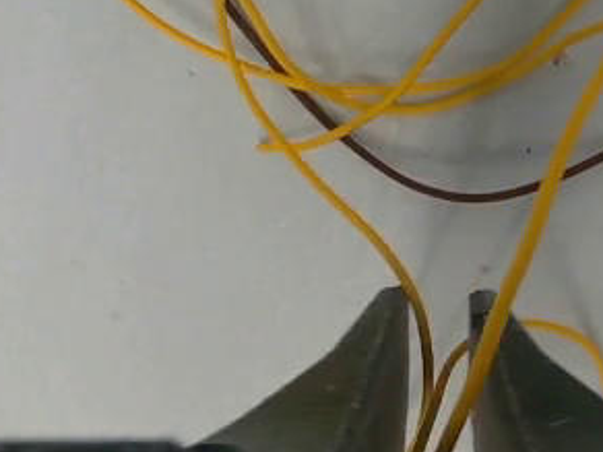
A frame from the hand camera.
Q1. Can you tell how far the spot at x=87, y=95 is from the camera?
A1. Somewhere near 179 millimetres.

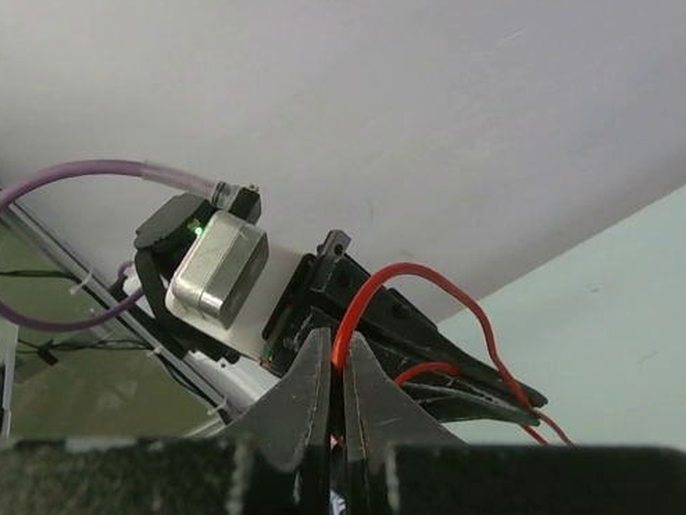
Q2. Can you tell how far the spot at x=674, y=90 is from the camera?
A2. Somewhere near 796 millimetres.

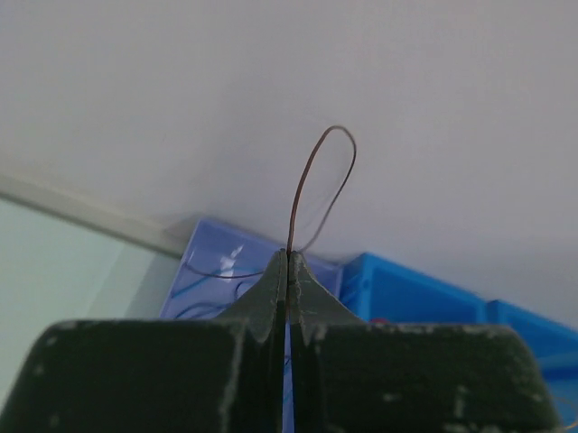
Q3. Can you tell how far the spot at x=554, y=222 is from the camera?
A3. Somewhere near 271 millimetres.

